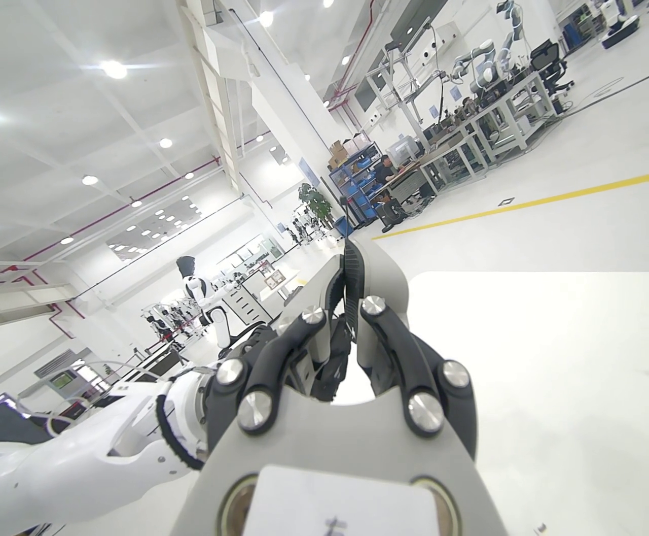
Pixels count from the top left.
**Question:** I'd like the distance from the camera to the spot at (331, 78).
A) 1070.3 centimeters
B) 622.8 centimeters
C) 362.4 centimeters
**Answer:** B)

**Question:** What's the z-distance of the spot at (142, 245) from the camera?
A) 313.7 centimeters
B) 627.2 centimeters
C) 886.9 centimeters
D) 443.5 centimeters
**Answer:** B)

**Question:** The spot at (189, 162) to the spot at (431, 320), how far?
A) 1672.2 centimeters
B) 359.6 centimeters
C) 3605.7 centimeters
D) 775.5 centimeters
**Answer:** D)

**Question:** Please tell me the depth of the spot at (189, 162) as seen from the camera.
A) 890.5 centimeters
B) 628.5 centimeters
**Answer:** B)

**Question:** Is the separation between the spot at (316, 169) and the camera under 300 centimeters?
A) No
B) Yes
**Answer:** A)

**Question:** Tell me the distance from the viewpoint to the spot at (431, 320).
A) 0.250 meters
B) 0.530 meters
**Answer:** B)

